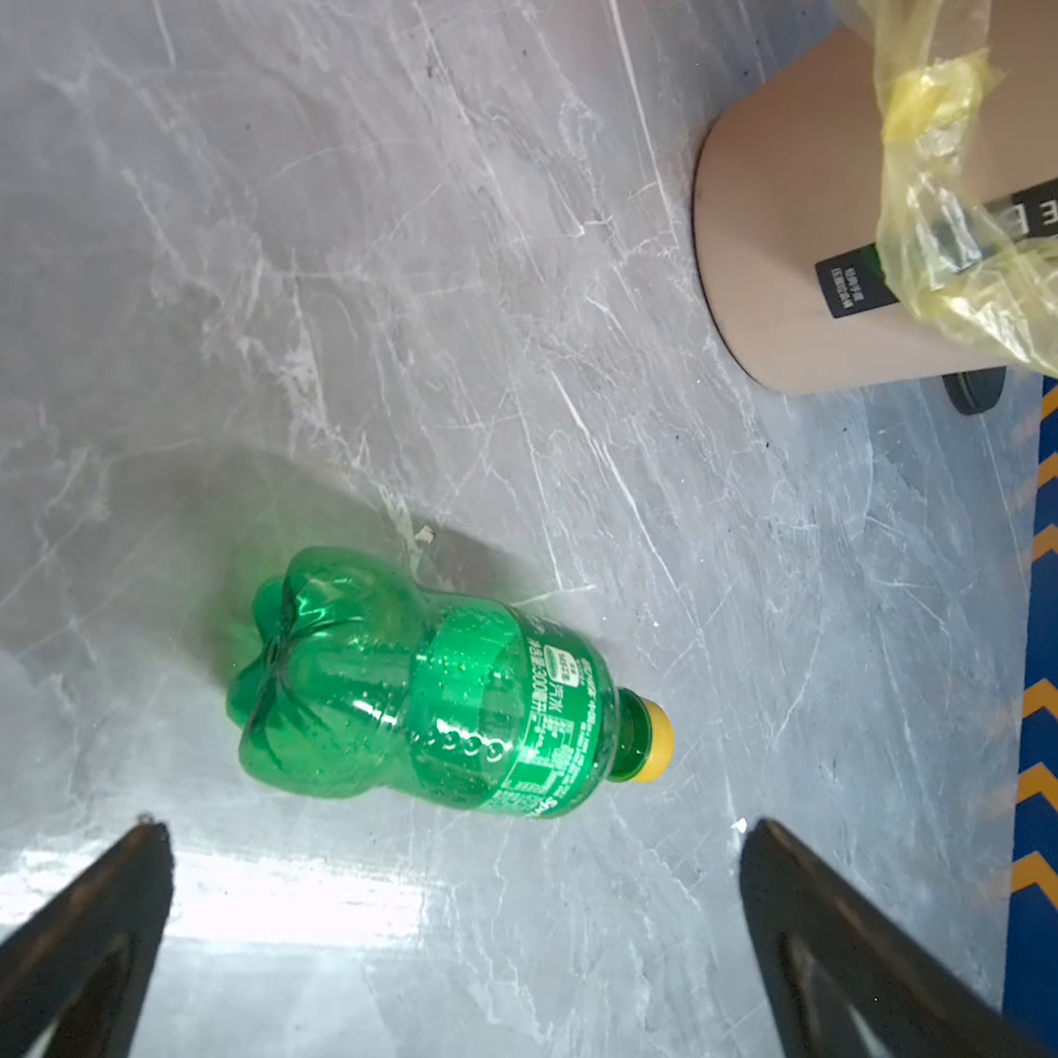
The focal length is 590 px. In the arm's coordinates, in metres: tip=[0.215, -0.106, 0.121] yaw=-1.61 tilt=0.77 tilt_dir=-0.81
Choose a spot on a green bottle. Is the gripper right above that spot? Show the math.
Green bottle: at (435, 696)
Spot straight below the gripper: (300, 745)
Offset right in the image: about 0.035 m
Offset up in the image: about 0.009 m
Image right, in the arm's axes = (cos(yaw), sin(yaw)) = (cos(-1.61), sin(-1.61)) = (-0.039, -0.999)
Image up, in the arm's axes = (-sin(yaw), cos(yaw)) = (0.999, -0.039)
Move = offset right * image right + offset up * image up = 0.035 * (-0.039, -0.999) + 0.009 * (0.999, -0.039) = (0.008, -0.035) m
Target = tip + move = (0.215, -0.106) + (0.008, -0.035) = (0.223, -0.141) m
Length of the move = sqrt(0.008^2 + (-0.035)^2) = 0.036 m
Lined up (within 0.02 m)? 0.036 >= 0.02, so no
